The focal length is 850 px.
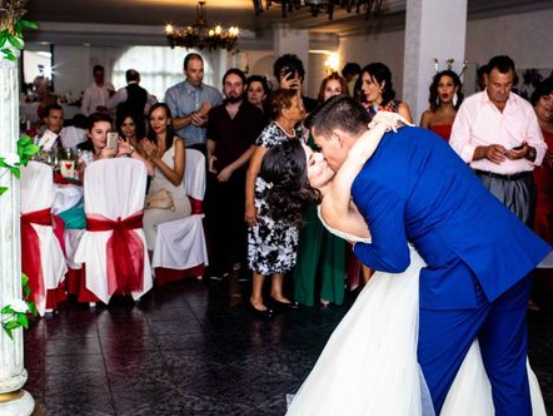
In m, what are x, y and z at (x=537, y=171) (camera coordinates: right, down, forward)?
(1.99, -0.28, 6.49)

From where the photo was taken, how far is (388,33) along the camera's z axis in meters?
15.2

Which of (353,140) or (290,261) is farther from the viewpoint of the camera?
(290,261)

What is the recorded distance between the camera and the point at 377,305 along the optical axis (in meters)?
2.94

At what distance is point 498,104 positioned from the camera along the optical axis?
5.41 meters

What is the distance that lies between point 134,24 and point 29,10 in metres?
3.78

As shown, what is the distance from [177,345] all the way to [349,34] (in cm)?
1250

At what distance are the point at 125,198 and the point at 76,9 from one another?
9126 millimetres

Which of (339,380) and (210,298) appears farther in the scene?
(210,298)

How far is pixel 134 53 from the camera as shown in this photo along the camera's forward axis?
21.9 meters

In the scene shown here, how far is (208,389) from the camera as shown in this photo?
4.34 m

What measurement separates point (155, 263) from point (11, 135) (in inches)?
128

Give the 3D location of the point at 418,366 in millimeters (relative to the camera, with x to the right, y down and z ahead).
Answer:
(483, 538, 2865)

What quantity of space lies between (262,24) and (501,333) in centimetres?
1348

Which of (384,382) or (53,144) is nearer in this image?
(384,382)

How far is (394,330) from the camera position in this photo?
9.43 feet

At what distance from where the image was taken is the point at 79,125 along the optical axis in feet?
30.2

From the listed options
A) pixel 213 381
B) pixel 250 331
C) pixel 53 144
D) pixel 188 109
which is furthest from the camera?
pixel 188 109

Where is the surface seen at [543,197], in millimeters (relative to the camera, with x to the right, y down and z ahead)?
(2052, -81, 6530)

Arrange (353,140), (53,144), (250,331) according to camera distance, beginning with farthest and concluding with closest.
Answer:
(53,144)
(250,331)
(353,140)

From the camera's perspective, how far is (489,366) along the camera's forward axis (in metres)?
2.94

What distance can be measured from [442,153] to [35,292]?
357 cm

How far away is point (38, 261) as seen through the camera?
18.3 feet
